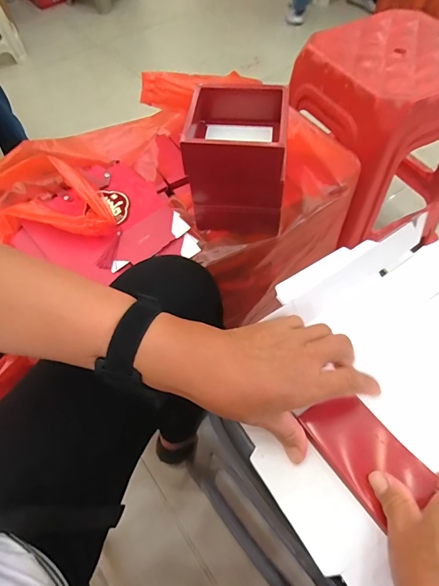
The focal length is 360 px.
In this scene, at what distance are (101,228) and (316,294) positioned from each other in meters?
0.34

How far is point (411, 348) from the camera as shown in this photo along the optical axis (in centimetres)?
38.5

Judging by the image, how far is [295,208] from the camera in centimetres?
58.3

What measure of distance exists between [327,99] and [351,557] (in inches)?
28.76

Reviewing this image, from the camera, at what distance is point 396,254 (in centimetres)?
41.0

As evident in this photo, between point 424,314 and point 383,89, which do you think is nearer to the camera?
point 424,314

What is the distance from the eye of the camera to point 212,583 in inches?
25.91

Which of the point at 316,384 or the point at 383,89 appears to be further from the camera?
the point at 383,89

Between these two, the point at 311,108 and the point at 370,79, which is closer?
the point at 370,79

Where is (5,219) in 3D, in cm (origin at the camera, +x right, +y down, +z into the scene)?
(-32.5, -11.2, 55.0)

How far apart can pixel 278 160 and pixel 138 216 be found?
9.28 inches

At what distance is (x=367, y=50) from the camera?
67.1 centimetres

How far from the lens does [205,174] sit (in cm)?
47.7

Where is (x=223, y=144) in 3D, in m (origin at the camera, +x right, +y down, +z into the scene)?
(0.005, -0.177, 0.434)

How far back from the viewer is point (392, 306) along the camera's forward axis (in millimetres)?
403

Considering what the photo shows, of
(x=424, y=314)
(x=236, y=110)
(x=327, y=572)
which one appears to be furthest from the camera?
(x=236, y=110)

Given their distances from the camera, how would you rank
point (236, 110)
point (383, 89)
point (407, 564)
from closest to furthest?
point (407, 564) → point (236, 110) → point (383, 89)

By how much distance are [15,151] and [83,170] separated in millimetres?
99

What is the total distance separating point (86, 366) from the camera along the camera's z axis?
0.910ft

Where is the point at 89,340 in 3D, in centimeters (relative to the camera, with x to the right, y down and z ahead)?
(-9.4, 3.4, 26.3)

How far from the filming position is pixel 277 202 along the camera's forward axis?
20.01 inches

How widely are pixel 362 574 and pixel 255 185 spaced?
41.6cm

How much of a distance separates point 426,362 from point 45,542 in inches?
16.40
